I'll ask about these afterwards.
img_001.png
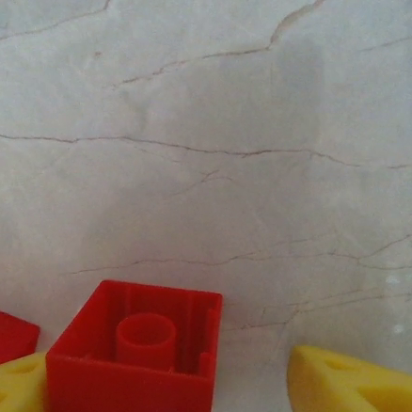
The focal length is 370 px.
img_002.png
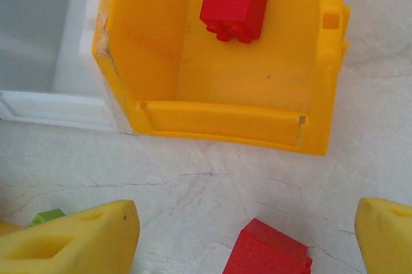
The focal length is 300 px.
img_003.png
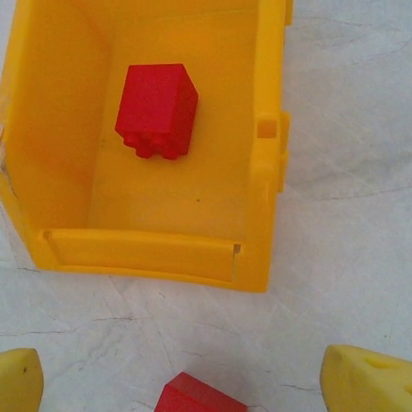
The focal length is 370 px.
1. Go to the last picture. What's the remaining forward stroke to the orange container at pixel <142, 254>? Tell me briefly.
Roughly 8.2 centimeters.
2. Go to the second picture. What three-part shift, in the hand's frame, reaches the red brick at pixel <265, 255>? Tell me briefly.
The move is 1.2 centimeters to the right, 7.5 centimeters down and 4.2 centimeters forward.
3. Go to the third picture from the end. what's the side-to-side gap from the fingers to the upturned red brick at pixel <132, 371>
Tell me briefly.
0.9 centimeters to the left, roughly.
